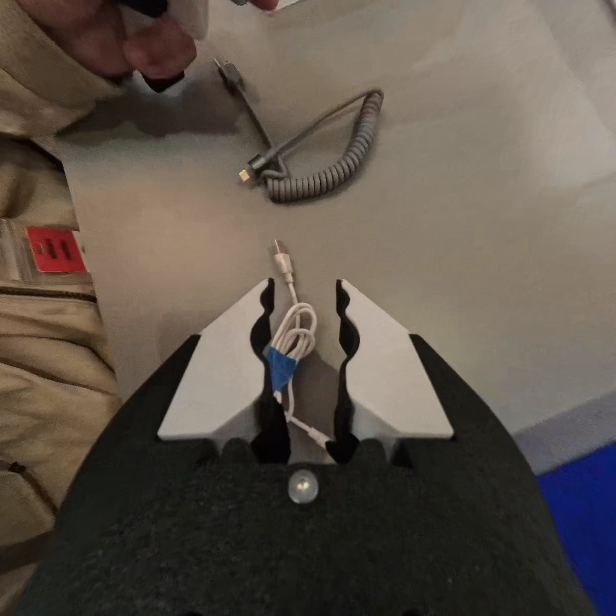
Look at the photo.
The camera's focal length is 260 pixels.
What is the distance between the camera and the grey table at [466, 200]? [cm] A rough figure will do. The camera is 22 cm from the grey table at [466, 200].
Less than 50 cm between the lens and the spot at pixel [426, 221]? yes
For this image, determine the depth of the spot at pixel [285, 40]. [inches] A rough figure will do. Around 10 in.
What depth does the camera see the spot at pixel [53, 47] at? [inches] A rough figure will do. Its depth is about 7 in.
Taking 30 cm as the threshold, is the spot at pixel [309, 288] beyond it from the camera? no
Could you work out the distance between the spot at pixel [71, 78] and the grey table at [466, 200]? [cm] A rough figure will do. It comes to 32 cm.
